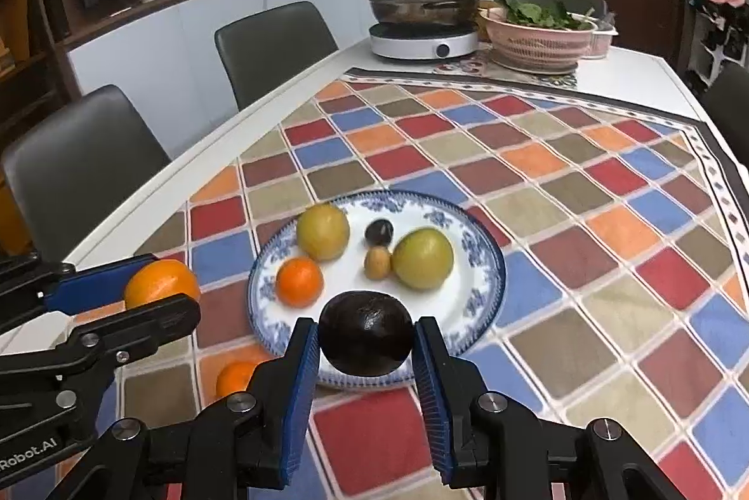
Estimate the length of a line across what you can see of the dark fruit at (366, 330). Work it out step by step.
True span ≈ 2.7 cm
Edges: (366, 291), (366, 377)
Apparent span = 377 - 291 = 86 px
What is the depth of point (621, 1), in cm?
160.6
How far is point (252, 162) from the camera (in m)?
0.52
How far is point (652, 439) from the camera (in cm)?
18.3
